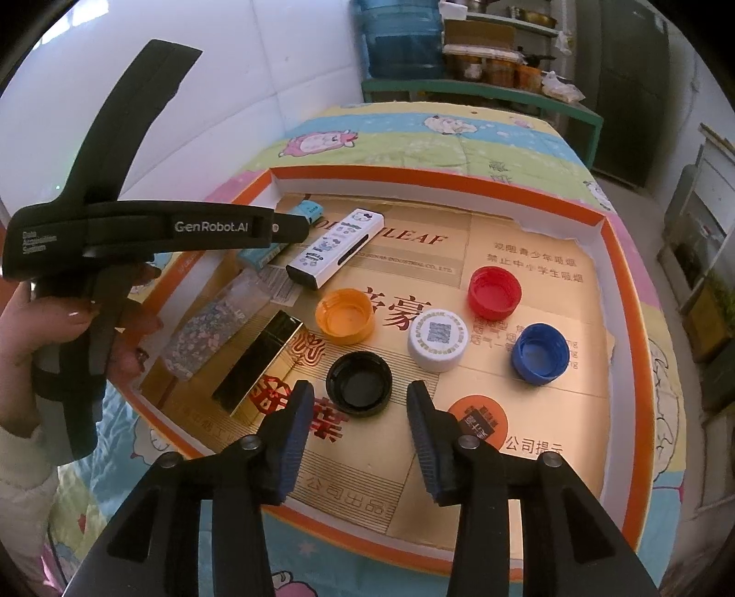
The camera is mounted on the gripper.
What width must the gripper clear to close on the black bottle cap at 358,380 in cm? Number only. 3.0
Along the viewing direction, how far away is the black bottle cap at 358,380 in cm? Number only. 13.3
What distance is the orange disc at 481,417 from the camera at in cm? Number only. 10.5
